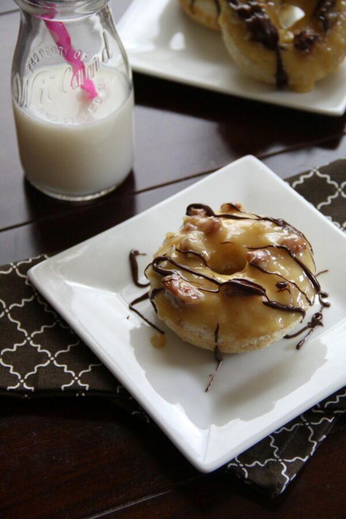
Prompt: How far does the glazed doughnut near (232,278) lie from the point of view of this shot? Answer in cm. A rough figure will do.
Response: 47

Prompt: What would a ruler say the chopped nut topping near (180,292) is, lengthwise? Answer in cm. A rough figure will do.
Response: 2

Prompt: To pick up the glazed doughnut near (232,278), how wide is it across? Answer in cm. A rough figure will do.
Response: 8

